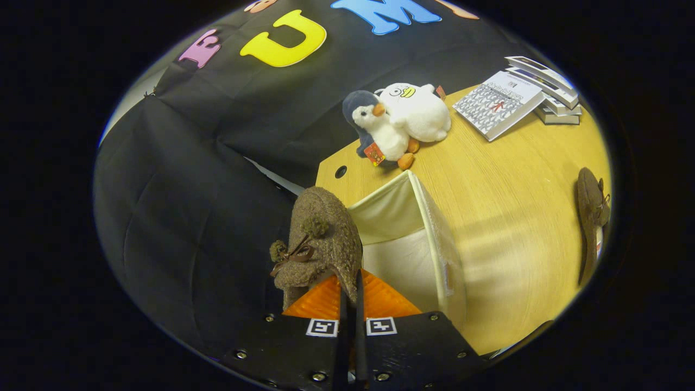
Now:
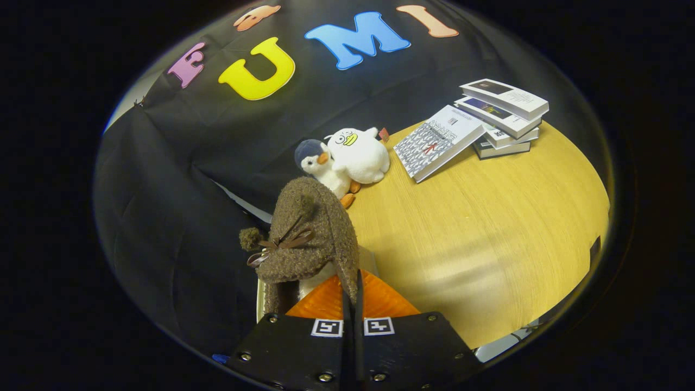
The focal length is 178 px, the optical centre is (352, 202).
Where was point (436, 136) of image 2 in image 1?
[500, 96]
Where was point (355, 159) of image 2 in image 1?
[416, 112]
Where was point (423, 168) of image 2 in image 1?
[497, 125]
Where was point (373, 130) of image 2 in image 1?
[430, 86]
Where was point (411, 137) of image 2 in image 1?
[472, 96]
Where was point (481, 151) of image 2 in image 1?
[545, 116]
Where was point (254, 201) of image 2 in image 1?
[287, 174]
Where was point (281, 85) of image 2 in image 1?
[313, 50]
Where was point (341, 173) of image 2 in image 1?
[399, 128]
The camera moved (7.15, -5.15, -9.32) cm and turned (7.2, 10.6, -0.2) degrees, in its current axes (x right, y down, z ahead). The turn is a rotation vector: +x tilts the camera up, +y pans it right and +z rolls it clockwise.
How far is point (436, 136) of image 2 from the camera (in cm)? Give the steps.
Same point in image 1: (500, 96)
Lens distortion: too large to triangulate
Estimated depth ≈ 41.4 cm
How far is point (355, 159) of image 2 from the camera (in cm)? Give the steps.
Same point in image 1: (416, 112)
Lens distortion: too large to triangulate
Estimated depth ≈ 46.5 cm
